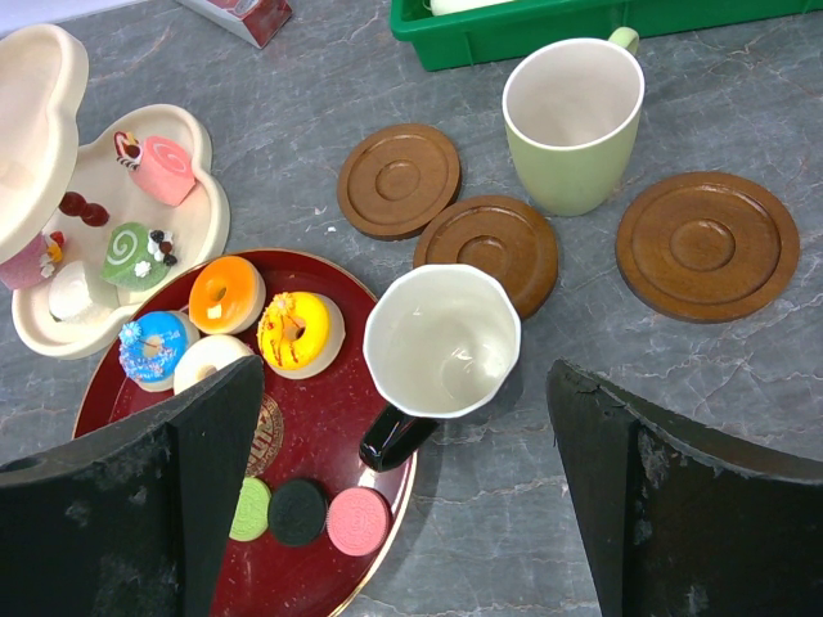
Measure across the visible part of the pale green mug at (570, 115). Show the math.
True size ≈ 11.7 cm
Endpoints: (557, 215), (581, 38)
Size in pixels = √((581 - 557)² + (215 - 38)²) = 179 px
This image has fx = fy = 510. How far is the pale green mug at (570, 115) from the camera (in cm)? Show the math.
Distance = focal length · true size / size in pixels = 510 · 11.7 / 179 = 33.3 cm
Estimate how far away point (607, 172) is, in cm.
32.1
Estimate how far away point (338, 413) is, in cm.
38.1
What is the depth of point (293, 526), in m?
0.35
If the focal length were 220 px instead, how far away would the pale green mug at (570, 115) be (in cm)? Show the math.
Distance = focal length · true size / size in pixels = 220 · 11.7 / 179 = 14.4 cm
